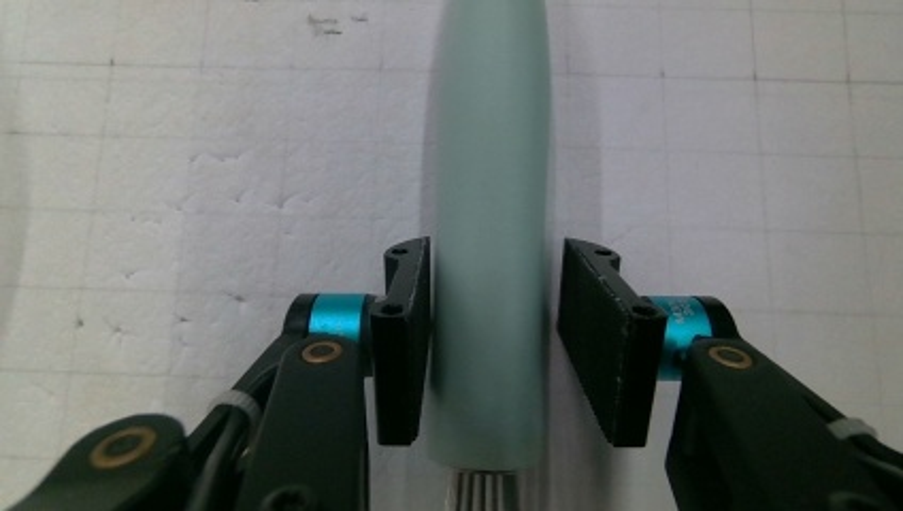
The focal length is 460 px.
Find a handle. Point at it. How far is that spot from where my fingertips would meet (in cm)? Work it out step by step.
Where the fingertips would meet: pixel (493, 281), depth ≈ 11.2 cm
Handle: pixel (488, 233), depth ≈ 8.4 cm
Ahead = object depth - fingertip depth = 8.4 - 11.2 = -2.8 cm
Right of the fingertips ≈ -0.4 cm
Down from the fingertips ≈ -1.1 cm
Total distance = sqrt(ahead^2 + right^2 + down^2) = sqrt((-2.8)^2 + (-0.4)^2 + (-1.1)^2) = 3.0 cm
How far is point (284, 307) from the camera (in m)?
0.108
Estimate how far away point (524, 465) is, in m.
0.081
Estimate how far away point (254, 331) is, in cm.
10.7
